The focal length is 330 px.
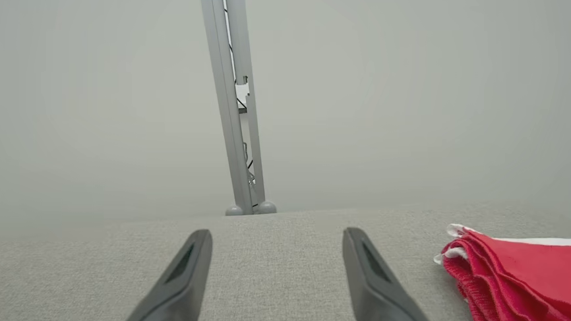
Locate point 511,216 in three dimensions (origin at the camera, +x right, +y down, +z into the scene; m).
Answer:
(0.255, 0.063, 0.369)

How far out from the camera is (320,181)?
69.4 centimetres

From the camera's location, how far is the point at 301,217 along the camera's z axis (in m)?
0.39

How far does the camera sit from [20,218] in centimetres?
70.2

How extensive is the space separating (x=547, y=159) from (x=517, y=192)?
3.26 inches

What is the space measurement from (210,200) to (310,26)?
0.39 meters

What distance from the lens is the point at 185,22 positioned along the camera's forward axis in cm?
59.1

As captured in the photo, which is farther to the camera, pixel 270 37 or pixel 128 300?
pixel 270 37

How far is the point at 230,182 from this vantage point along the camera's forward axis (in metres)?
0.69

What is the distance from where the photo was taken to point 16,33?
1.921ft

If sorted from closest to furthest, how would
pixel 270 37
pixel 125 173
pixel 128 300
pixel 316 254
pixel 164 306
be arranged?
pixel 164 306 → pixel 128 300 → pixel 316 254 → pixel 270 37 → pixel 125 173

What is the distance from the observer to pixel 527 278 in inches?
7.32

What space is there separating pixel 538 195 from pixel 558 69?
0.830 ft

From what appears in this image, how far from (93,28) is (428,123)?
634mm

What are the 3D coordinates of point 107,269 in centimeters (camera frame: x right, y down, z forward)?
(-17.4, 10.6, 29.8)

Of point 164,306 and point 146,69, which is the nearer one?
point 164,306

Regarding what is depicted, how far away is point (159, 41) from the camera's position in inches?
23.58

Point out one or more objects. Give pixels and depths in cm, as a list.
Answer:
- red garment [570,301]: 15.7 cm
- grey upright post [242,75]: 62.8 cm
